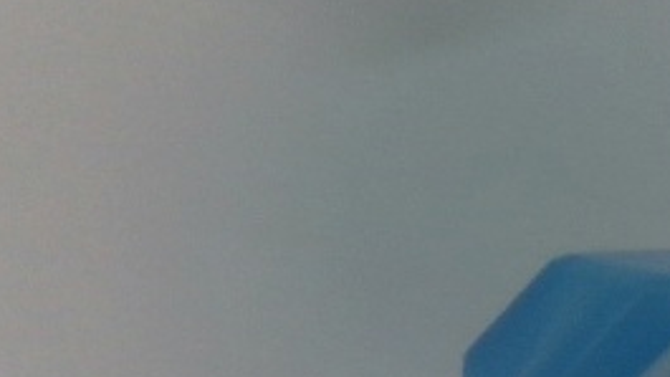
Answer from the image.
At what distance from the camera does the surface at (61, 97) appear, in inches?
9.5

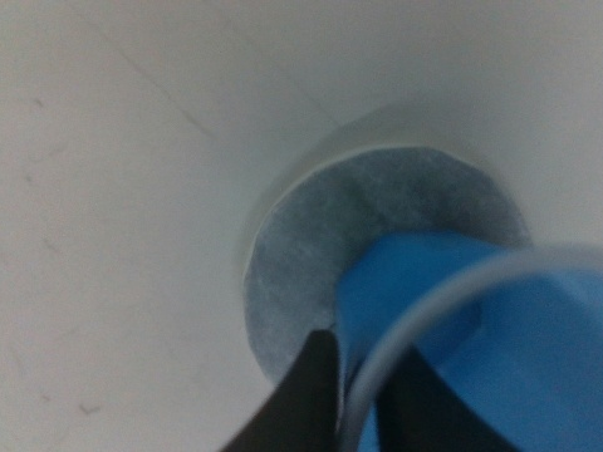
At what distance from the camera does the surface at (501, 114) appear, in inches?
6.2

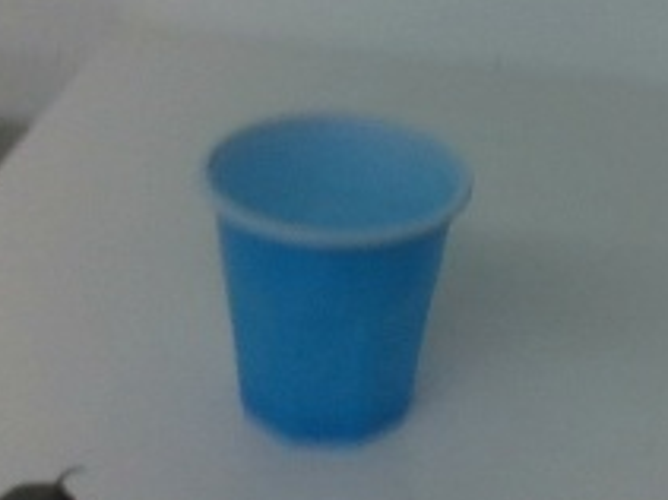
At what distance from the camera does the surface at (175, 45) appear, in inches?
25.5

